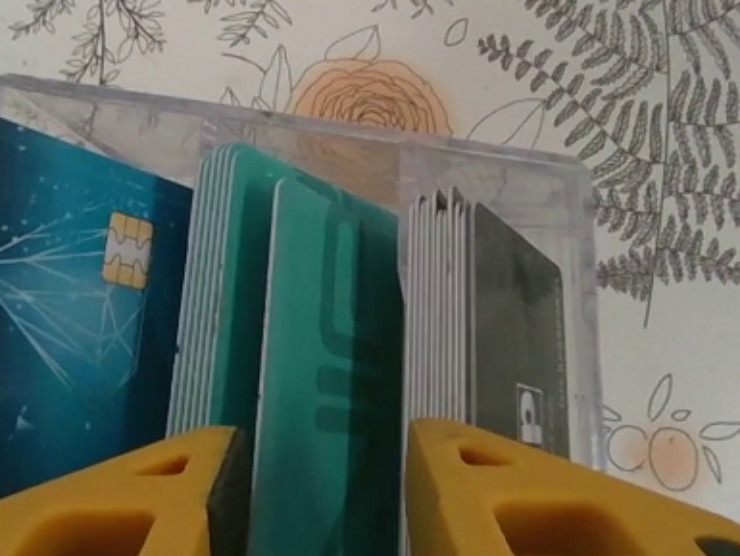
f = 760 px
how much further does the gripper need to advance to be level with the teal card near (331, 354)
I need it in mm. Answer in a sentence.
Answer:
Along the gripper's pointing direction, the teal card near (331, 354) lies ahead of the fingertips by 26 mm.
